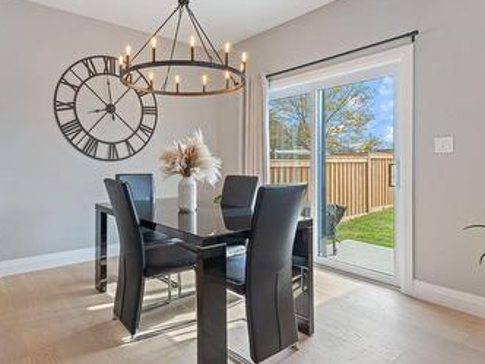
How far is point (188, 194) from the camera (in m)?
2.44
